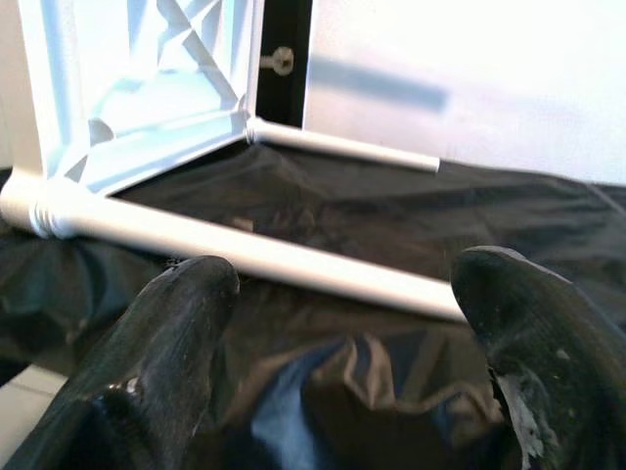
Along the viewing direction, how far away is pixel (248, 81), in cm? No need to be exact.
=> 74 cm.
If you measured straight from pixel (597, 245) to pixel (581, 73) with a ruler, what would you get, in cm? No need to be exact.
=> 51 cm.
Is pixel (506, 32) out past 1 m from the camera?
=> Nope.
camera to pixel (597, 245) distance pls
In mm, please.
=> 487 mm.
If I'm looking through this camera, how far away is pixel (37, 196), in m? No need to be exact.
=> 0.34 m.
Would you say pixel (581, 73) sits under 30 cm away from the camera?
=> Nope.
